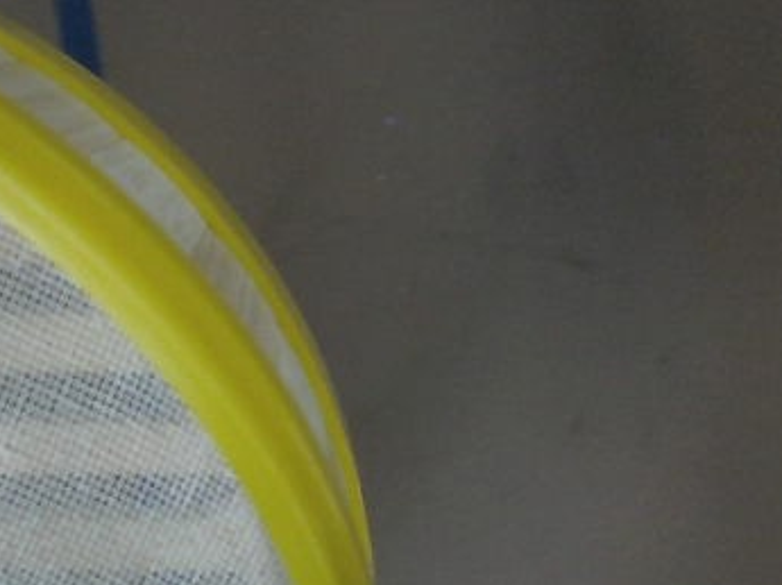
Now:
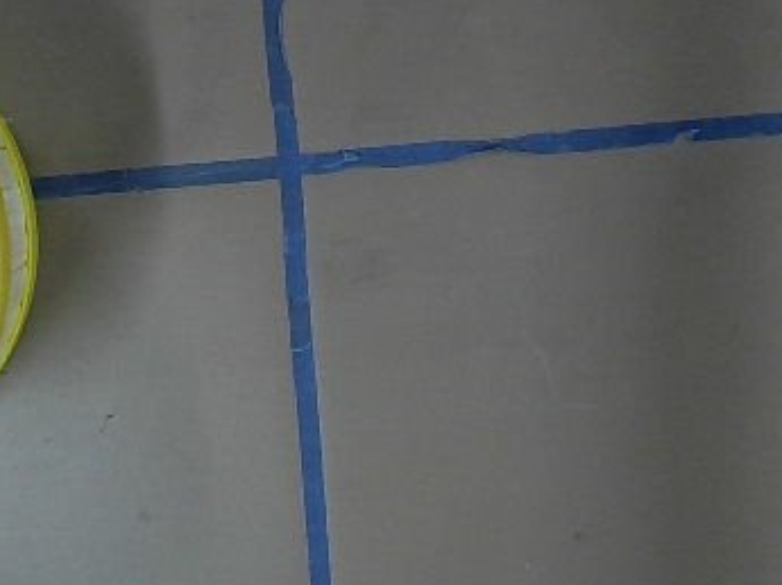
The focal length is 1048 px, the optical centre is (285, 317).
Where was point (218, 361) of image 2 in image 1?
out of view
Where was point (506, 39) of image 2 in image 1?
[503, 504]
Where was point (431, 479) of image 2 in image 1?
out of view
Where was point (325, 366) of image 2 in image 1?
out of view
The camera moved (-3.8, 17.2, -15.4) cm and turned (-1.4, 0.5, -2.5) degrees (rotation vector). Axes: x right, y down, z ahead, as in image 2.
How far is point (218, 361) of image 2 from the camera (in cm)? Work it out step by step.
Same point in image 1: out of view, so can't triangulate
Estimated depth ≈ 49.4 cm
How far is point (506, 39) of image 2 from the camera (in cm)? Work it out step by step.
Same point in image 1: (503, 504)
Lens distortion: small
Corrected for the turn = (503, 504) rotated by (1.4, -0.5, 2.5) degrees = (485, 486)
Parallax in y = 486 - 39 = 447 px
Pixels from centre = 486 - 317 = 169 px
Depth = (focal length * move down - pixels from centre * move ahead) / parallax = (1048 * 17.2 - 169 * (-15.4)) / 447 = (18025.6 - (-2602.6)) / 447 = 20628.2 / 447 = 46.1 cm
